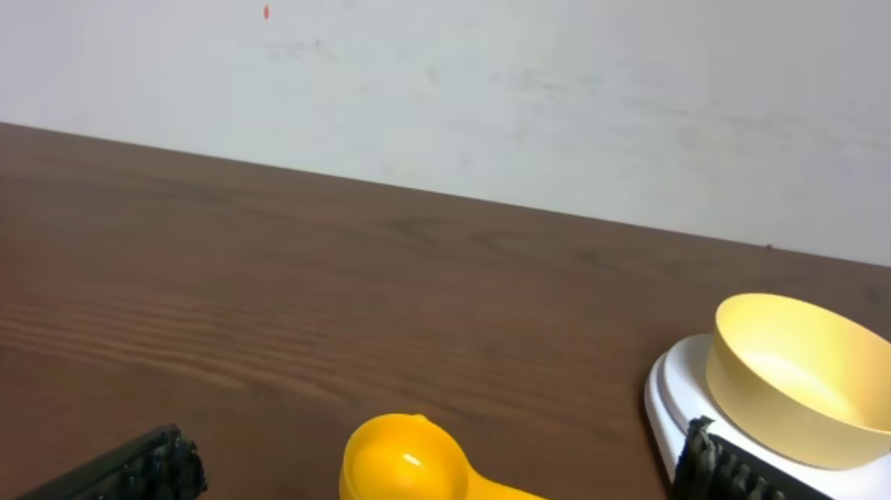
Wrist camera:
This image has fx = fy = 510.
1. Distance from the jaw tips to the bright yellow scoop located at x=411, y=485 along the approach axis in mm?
122 millimetres
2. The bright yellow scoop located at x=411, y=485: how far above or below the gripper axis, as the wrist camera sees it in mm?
140 millimetres down
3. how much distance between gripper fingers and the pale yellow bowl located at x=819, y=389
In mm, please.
342 millimetres
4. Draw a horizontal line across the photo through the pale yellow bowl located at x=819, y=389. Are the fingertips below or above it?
below
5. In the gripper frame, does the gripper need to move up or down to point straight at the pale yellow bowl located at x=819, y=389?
down
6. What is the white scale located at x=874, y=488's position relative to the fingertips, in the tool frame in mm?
242 millimetres to the right, 154 millimetres down, 132 millimetres forward
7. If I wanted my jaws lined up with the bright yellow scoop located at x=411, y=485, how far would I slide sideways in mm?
15 millimetres to the left
